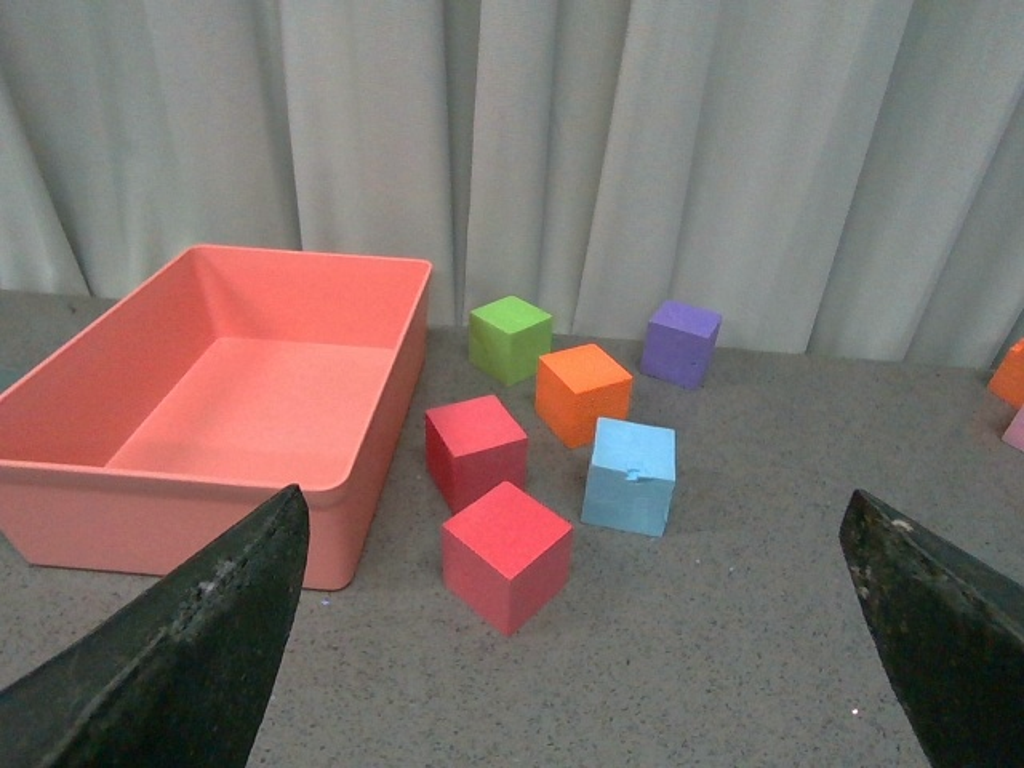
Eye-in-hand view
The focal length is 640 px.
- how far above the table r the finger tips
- 27.4 cm
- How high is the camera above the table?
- 34.5 cm
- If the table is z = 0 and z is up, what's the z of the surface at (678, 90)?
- 26.7 cm
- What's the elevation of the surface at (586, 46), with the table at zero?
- 29.4 cm
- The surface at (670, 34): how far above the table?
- 31.1 cm
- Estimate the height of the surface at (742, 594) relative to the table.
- 0.0 cm
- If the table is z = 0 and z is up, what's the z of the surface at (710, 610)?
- 0.0 cm
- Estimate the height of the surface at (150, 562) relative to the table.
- 1.7 cm
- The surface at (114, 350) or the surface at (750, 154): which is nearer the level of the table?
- the surface at (114, 350)
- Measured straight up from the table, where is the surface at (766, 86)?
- 27.4 cm
